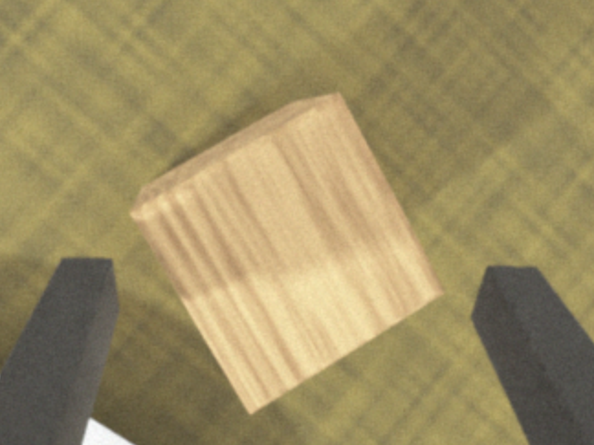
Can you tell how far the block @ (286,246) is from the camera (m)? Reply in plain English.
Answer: I'd estimate 0.100 meters.
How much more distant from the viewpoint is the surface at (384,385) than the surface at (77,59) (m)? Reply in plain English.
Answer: 0.034 meters farther.
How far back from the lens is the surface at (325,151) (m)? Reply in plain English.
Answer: 0.098 meters or so.
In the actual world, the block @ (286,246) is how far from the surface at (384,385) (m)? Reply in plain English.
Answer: roughly 0.075 meters
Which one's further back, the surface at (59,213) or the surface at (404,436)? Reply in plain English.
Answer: That would be the surface at (404,436).
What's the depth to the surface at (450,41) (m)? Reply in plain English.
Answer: 0.145 meters.
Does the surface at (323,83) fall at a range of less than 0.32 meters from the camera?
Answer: Yep
